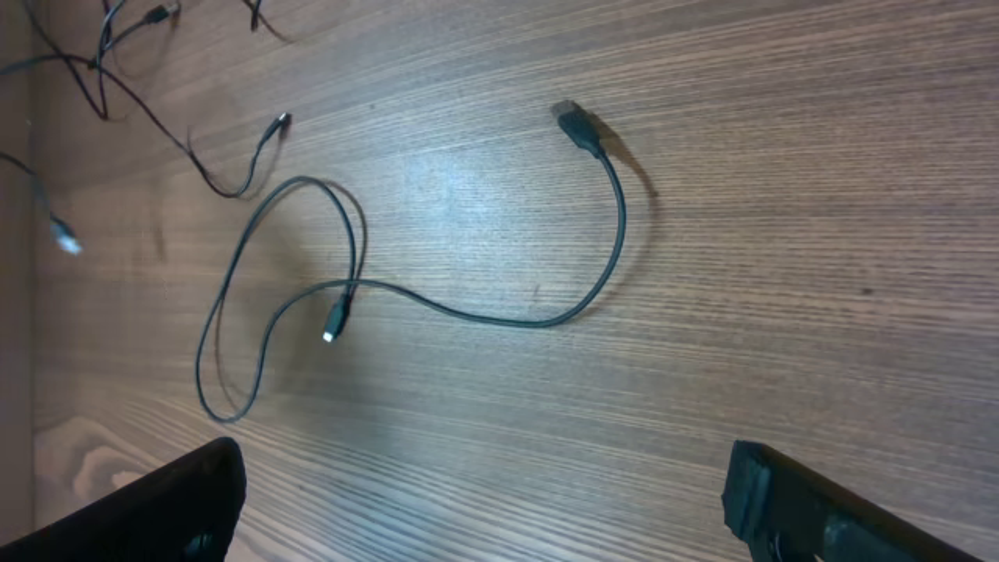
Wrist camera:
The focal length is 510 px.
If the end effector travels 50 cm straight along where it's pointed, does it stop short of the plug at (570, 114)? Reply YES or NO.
NO

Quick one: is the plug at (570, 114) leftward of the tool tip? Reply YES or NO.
NO

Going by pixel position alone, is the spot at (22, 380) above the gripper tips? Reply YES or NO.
YES

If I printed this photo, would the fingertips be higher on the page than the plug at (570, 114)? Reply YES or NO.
NO

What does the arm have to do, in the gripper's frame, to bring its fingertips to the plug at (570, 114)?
right 4.4 cm / up 3.6 cm / forward 24.4 cm

